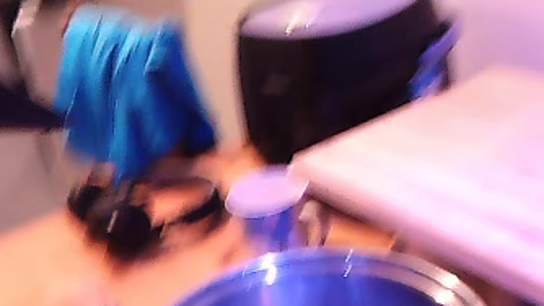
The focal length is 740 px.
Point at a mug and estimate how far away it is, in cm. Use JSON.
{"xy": [280, 220], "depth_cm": 74.3}
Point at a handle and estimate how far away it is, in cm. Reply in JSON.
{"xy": [313, 220], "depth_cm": 76.8}
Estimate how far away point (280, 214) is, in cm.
73.8
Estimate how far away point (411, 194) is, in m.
0.576
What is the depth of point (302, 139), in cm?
81.5
